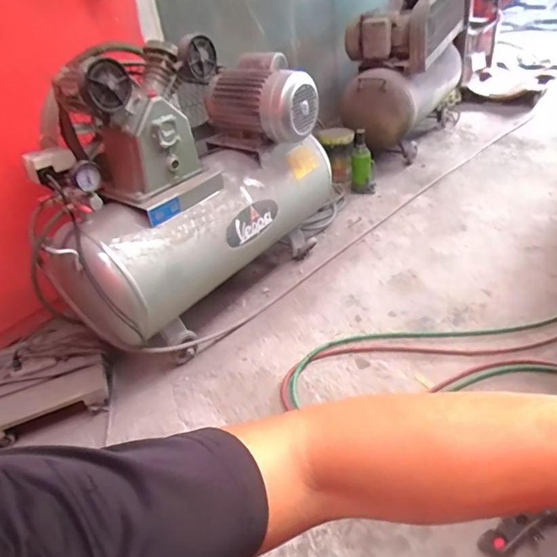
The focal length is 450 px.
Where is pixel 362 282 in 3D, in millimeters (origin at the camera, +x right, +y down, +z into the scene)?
(270, 14, 1426)

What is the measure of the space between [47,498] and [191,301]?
3.047 ft

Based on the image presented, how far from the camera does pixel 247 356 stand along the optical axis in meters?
1.209

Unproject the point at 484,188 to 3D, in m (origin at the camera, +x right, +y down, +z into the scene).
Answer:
(0.834, -0.364, 1.808)

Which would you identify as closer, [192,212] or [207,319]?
[192,212]

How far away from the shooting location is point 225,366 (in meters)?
1.201

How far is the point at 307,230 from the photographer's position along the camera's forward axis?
1639mm

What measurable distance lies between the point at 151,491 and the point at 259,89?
44.33 inches

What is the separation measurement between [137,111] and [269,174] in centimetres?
40.7

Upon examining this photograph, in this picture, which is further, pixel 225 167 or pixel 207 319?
pixel 207 319

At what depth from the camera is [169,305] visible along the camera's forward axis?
107.9 cm

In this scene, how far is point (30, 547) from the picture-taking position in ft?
0.661

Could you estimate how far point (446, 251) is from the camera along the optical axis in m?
1.489

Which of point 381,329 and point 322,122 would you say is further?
point 322,122

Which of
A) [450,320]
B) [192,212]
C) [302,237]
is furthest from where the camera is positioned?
[302,237]

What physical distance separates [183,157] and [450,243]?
3.107 feet

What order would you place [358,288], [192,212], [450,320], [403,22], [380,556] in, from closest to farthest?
[380,556], [192,212], [450,320], [358,288], [403,22]

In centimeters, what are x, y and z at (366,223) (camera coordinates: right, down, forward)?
(33.2, -20.5, 167.2)

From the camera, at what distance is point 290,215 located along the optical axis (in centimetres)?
135.8

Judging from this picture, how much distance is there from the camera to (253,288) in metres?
1.450

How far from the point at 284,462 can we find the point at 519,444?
0.442 feet

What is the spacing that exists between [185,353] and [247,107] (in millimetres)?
687

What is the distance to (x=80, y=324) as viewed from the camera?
48.72 inches
